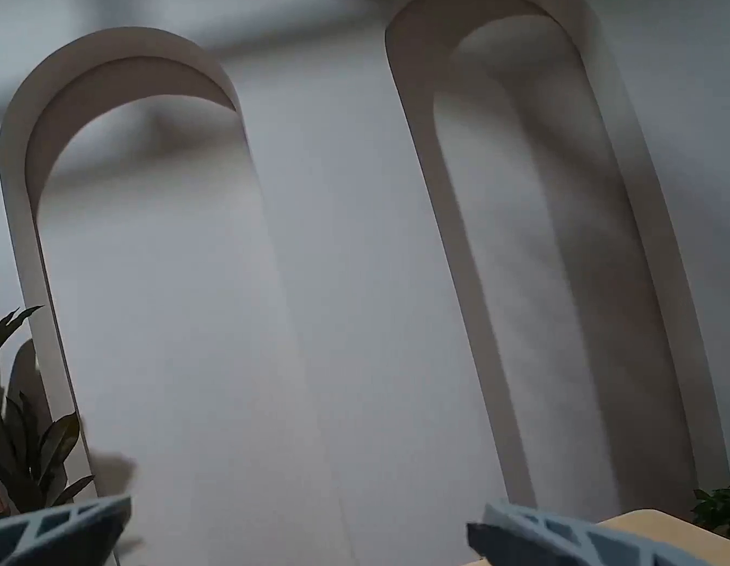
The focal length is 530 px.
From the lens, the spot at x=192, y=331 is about 68 in away.
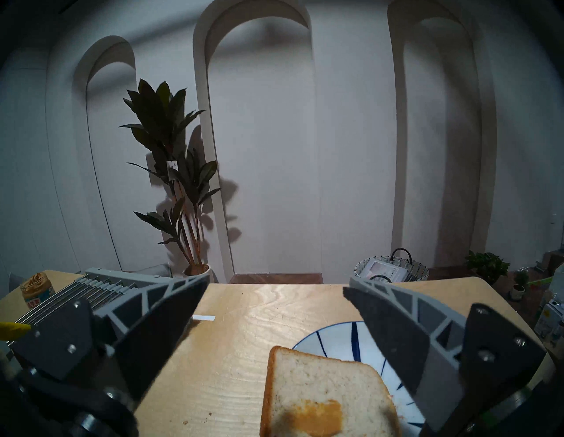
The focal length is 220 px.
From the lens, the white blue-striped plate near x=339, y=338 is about 10 in away.
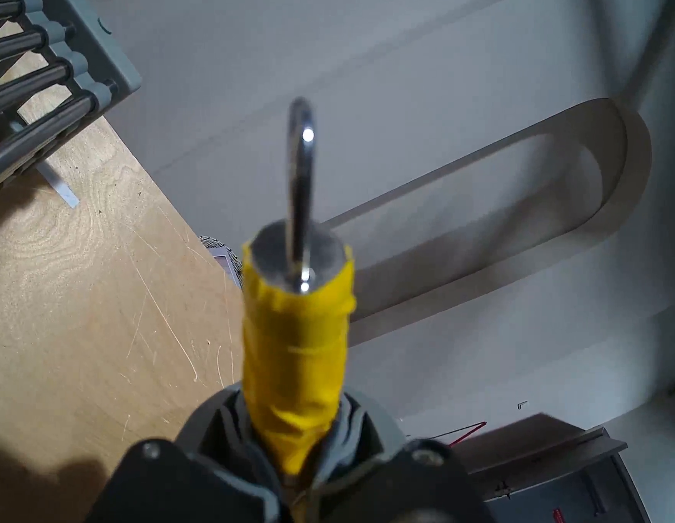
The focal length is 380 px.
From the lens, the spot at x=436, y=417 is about 119 in away.
